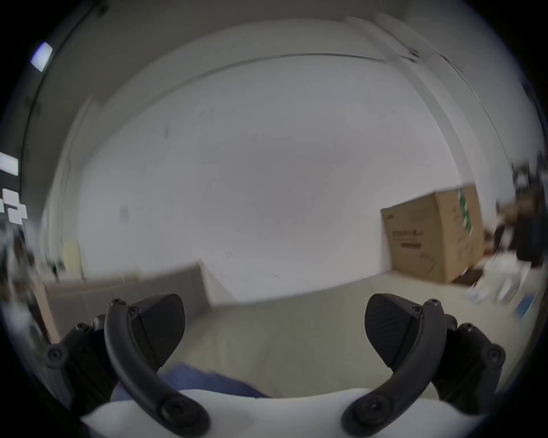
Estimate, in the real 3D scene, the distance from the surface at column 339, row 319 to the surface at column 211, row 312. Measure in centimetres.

around 88.1 cm

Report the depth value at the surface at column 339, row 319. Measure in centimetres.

around 62.5 cm

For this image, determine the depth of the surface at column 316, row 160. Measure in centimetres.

around 121.6 cm

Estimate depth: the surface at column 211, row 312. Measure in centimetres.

around 101.2 cm

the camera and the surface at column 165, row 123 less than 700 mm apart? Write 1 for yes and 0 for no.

0

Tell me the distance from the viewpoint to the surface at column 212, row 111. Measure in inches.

around 54.2 in

